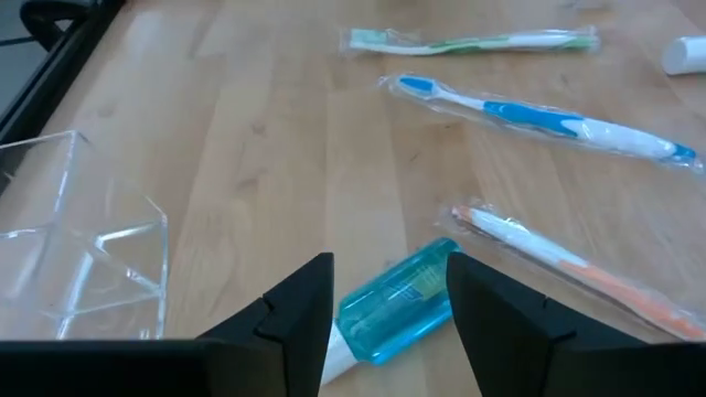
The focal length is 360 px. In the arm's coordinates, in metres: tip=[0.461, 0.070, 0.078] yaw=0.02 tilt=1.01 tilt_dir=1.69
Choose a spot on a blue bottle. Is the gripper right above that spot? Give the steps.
Blue bottle: pixel (395, 309)
Going straight down, the gripper lands at: (399, 326)
Offset right in the image ≈ -0.001 m
Offset up in the image ≈ 0.007 m
Image right, in the arm's axes = (cos(yaw), sin(yaw)) = (cos(0.02), sin(0.02)) = (1.000, 0.020)
Image up, in the arm's axes = (-sin(yaw), cos(yaw)) = (-0.020, 1.000)
Move = offset right · image right + offset up · image up = -0.001 · (1.000, 0.020) + 0.007 · (-0.020, 1.000) = (-0.001, 0.007) m
New position = tip + move = (0.461, 0.070) + (-0.001, 0.007) = (0.460, 0.077) m
Distance to move = √((-0.001)² + 0.007²) = 0.007 m
Lined up (within 0.02 m)? 0.007 < 0.02, so yes
